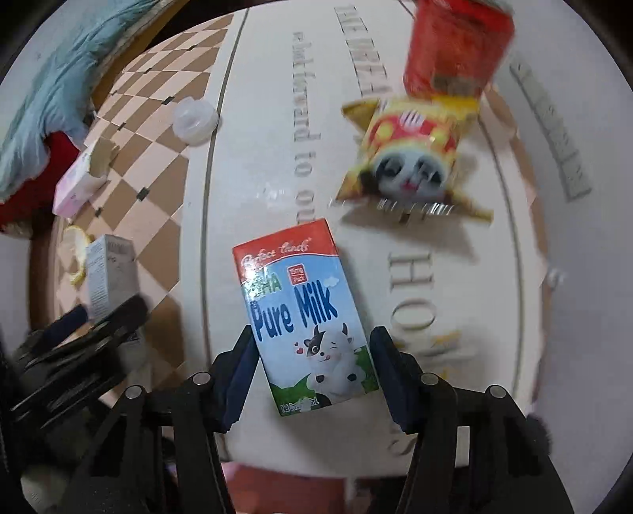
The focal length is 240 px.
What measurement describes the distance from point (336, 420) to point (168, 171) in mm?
259

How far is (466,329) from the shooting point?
0.144m

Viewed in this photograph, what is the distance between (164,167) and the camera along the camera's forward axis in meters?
0.192

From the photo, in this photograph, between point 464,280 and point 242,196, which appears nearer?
point 464,280

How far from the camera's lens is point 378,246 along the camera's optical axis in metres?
0.158

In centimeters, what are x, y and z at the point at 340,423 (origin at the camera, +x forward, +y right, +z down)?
(15.1, 1.8, 11.1)

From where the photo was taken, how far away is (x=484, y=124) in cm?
15.5

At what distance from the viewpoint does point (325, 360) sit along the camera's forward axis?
0.101 m

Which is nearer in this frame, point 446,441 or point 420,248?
point 446,441

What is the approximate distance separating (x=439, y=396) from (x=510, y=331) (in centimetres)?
13.6

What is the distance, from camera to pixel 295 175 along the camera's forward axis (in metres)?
0.173

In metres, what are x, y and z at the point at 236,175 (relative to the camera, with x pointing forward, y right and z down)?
(0.179, -0.063, -0.075)

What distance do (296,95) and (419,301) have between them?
200 millimetres

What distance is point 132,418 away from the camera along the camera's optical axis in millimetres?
48

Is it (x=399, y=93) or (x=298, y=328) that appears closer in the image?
(x=298, y=328)

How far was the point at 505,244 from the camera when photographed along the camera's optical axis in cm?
14.5

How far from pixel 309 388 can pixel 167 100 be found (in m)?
0.333
